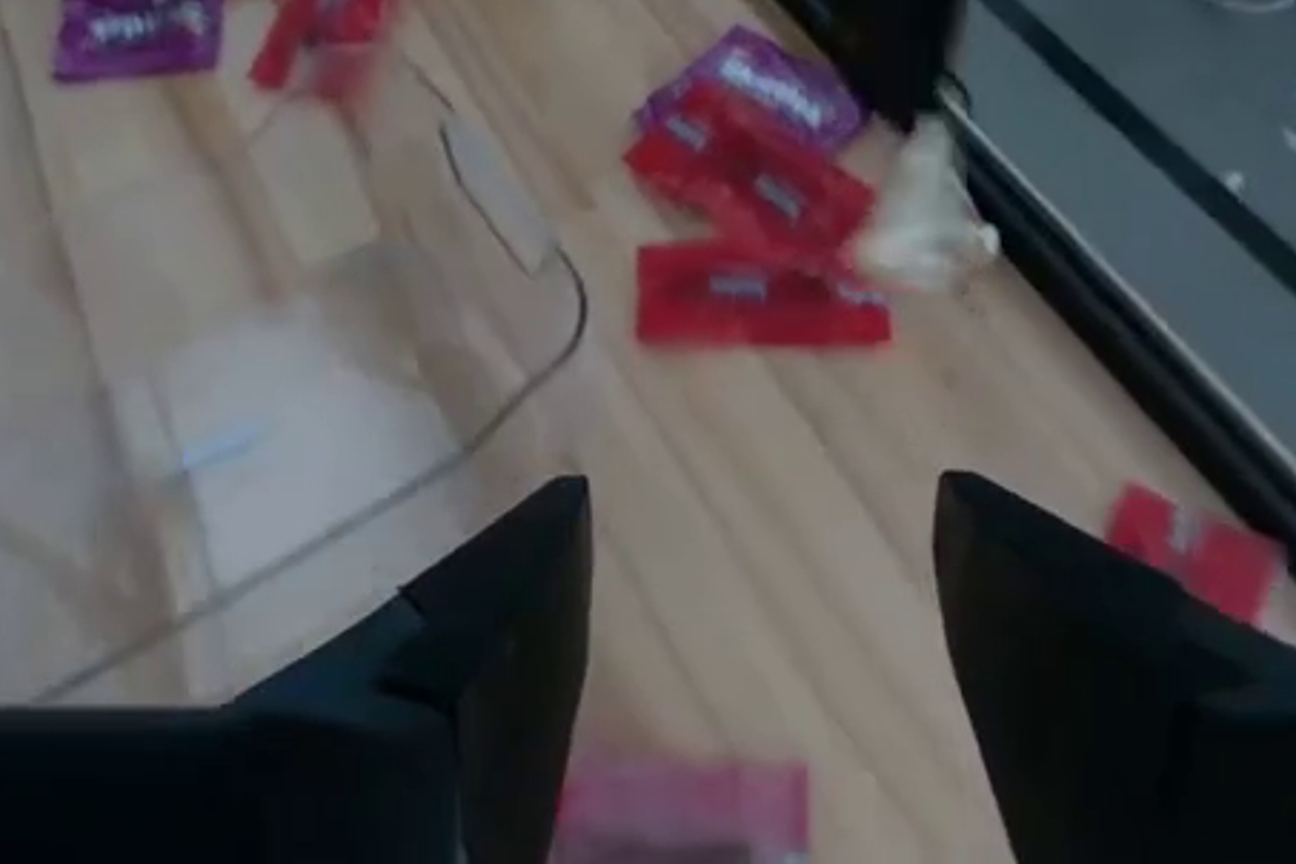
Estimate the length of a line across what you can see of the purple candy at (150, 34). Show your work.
True size ≈ 8.7 cm
Endpoints: (58, 43), (221, 28)
Apparent size = √((221 - 58)² + (43 - 28)²) = 164 px
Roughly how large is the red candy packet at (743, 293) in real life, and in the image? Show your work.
True size ≈ 10.7 cm
Endpoints: (638, 292), (879, 296)
Apparent size = √((879 - 638)² + (296 - 292)²) = 241 px
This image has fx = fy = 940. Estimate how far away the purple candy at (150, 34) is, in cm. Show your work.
Distance = focal length × true size / apparent size = 940 × 8.7 / 164 = 49.9 cm
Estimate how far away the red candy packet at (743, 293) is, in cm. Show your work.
Distance = focal length × true size / apparent size = 940 × 10.7 / 241 = 41.7 cm
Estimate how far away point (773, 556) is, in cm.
36.1
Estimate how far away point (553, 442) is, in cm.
38.5
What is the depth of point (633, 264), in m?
0.432
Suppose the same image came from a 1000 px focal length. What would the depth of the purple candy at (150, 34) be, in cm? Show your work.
Distance = focal length × true size / apparent size = 1000 × 8.7 / 164 = 53.0 cm
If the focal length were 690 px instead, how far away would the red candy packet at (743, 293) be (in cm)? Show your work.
Distance = focal length × true size / apparent size = 690 × 10.7 / 241 = 30.6 cm
